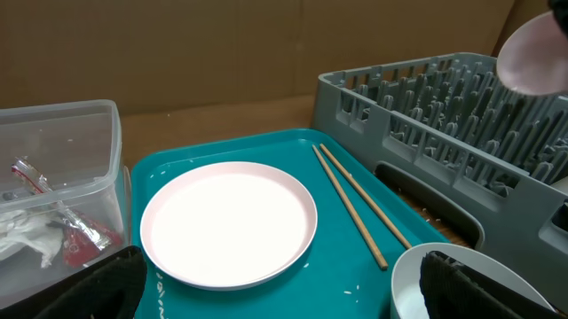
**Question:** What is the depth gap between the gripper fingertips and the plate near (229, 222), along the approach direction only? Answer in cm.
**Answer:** approximately 18.8 cm

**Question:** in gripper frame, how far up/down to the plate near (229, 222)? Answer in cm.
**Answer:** down by 13.2 cm

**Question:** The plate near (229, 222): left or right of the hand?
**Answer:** left

